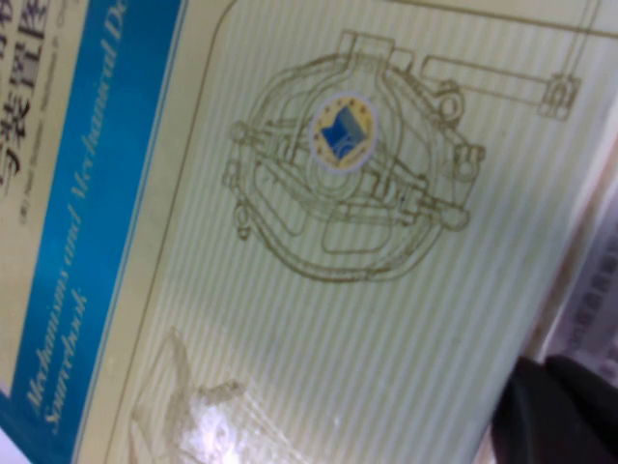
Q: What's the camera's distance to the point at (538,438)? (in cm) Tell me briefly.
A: Close to 8.8 centimetres.
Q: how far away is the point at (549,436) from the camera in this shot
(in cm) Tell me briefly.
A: Maybe 8.7 centimetres.
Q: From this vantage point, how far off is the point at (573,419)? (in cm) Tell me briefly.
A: Estimated at 9.1 centimetres.
